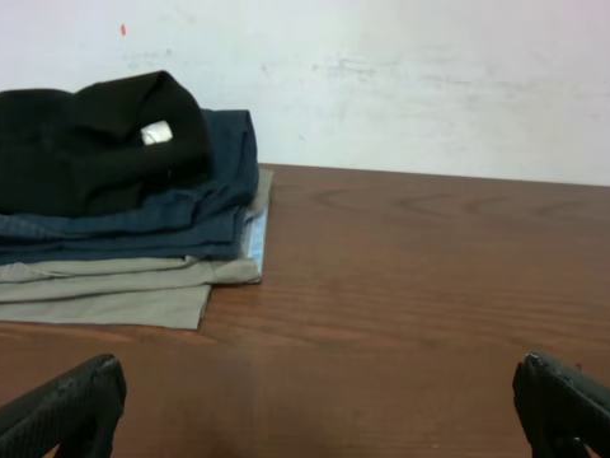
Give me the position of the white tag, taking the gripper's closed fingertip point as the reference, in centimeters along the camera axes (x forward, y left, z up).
(32.4, 16.7, 13.1)
